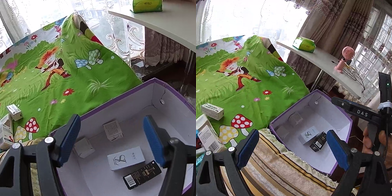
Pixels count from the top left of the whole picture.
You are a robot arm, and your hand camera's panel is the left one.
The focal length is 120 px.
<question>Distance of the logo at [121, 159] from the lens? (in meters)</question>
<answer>0.26 m</answer>
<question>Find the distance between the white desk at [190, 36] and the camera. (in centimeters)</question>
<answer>21 cm</answer>
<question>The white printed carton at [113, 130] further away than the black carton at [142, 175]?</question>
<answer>Yes</answer>
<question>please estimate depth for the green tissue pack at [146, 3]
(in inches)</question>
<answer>14 in</answer>
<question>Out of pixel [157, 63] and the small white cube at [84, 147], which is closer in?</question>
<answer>The small white cube at [84, 147]</answer>
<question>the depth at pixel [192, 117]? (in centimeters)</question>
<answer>20 cm</answer>
